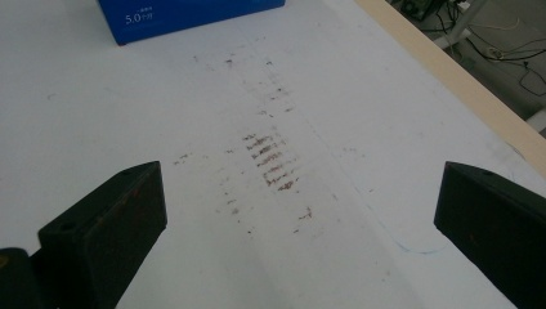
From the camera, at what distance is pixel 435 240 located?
258mm

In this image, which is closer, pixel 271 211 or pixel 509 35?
pixel 271 211

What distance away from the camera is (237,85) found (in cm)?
33.0

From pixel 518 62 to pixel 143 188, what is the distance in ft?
6.800

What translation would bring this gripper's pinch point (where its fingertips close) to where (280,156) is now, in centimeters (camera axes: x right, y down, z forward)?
(-0.1, -0.4, 17.4)

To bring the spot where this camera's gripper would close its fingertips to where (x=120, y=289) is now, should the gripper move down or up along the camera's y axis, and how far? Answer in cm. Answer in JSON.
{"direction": "down", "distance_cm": 2.7}

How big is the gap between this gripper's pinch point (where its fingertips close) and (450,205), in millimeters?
54

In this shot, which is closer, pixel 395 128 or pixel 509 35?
pixel 395 128

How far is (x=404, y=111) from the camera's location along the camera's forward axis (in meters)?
0.338

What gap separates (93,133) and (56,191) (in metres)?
0.064

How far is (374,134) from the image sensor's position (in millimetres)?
314

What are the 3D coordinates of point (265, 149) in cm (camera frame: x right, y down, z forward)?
(-0.7, -0.4, 28.8)

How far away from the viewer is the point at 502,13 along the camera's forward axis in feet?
5.855

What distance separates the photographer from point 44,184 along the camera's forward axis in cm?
24.6

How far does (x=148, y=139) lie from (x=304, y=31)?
0.262m

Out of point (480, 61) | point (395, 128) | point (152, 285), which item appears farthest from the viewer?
point (480, 61)

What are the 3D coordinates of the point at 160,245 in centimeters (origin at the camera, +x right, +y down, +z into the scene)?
(-9.2, 7.5, 22.9)

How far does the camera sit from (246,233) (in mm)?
242

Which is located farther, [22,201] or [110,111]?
[110,111]

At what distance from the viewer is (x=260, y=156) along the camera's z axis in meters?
0.284

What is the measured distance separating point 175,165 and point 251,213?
87 millimetres

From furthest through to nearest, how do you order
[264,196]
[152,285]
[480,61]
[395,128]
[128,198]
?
1. [480,61]
2. [395,128]
3. [264,196]
4. [152,285]
5. [128,198]

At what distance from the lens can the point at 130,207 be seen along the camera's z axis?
72 millimetres

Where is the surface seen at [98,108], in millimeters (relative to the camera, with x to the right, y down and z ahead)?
(-184, -48, 294)

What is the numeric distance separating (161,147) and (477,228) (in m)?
0.262

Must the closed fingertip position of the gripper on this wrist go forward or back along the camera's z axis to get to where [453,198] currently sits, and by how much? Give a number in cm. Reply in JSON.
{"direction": "back", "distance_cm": 2.6}

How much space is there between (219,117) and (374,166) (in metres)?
0.172
